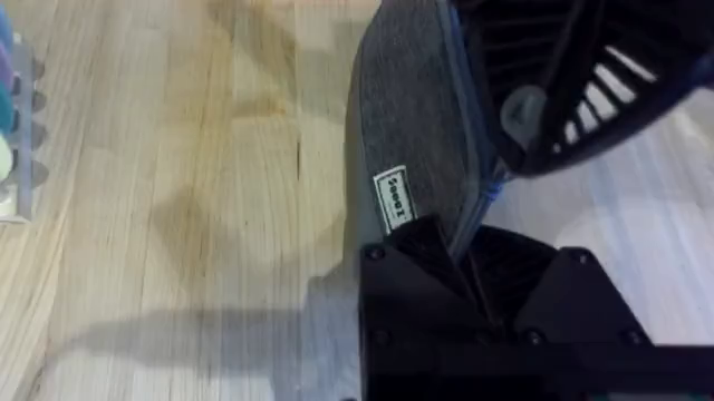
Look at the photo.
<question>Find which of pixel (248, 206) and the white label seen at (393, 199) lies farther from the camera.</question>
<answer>pixel (248, 206)</answer>
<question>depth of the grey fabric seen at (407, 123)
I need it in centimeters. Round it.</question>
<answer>21</answer>
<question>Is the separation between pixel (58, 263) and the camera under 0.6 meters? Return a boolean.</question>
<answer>true</answer>
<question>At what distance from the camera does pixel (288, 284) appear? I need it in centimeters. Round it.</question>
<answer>25</answer>
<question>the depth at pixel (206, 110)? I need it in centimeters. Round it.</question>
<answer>29</answer>
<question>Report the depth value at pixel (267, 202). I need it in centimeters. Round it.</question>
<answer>27</answer>
